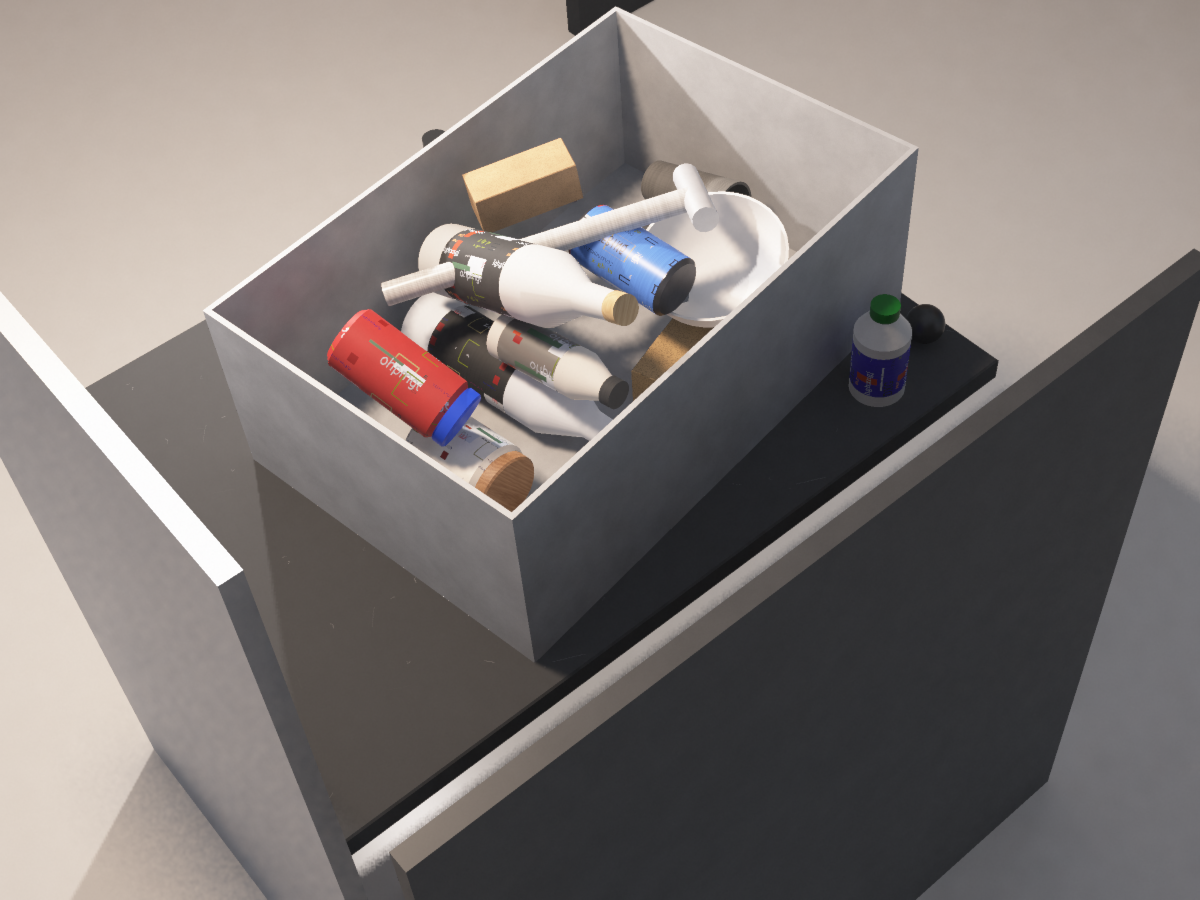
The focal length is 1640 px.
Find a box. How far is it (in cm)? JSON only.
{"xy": [523, 186], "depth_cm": 166.9}
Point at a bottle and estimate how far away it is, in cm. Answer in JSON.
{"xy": [880, 353], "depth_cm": 165.0}
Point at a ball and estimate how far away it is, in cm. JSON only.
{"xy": [926, 323], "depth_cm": 173.4}
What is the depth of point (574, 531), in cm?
146.4
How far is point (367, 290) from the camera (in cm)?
171.5
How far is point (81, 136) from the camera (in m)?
3.16
